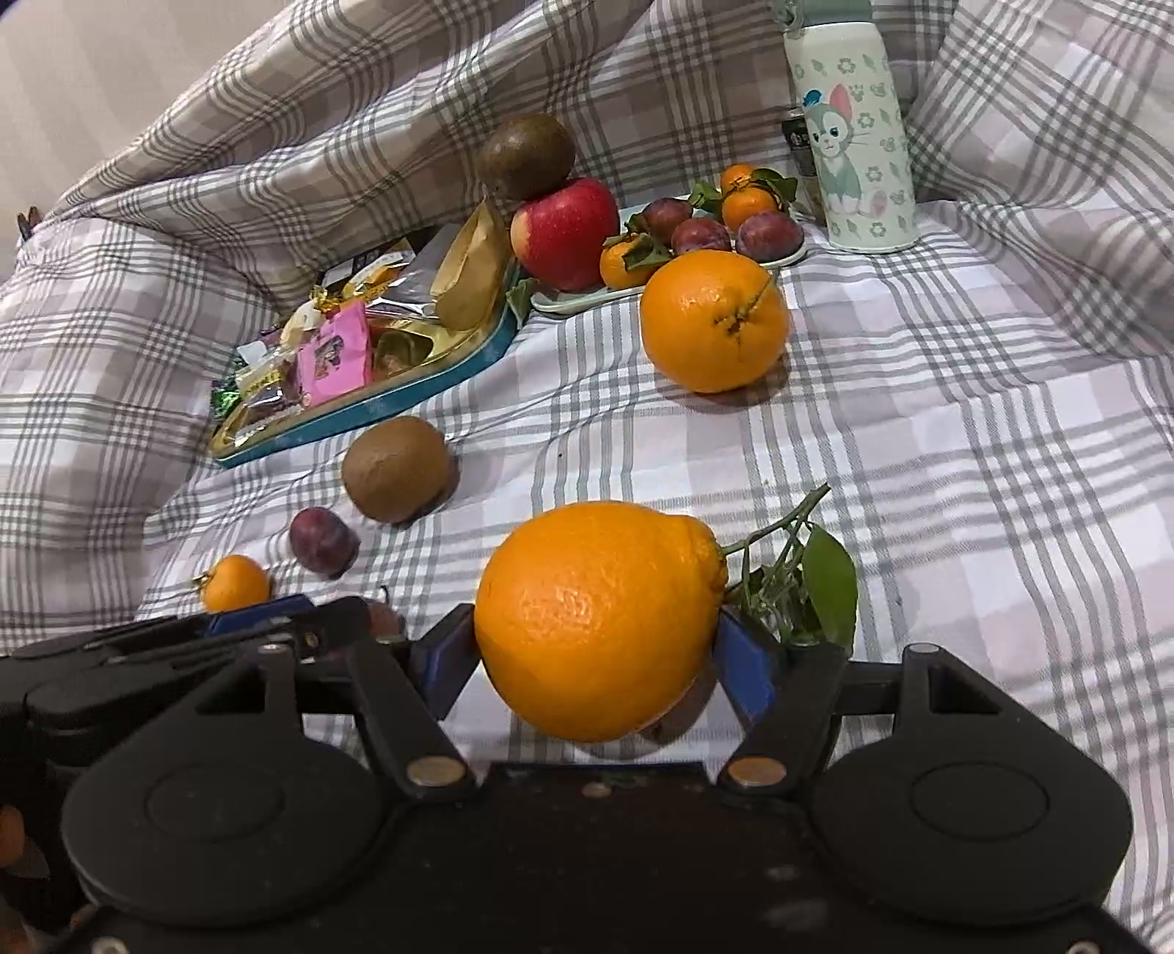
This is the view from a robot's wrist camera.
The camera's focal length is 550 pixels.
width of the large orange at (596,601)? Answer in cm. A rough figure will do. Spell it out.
Six centimetres
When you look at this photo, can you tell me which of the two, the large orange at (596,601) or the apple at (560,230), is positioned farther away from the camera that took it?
The apple
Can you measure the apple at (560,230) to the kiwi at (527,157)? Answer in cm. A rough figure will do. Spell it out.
Five centimetres
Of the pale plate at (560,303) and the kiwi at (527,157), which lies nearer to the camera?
The kiwi
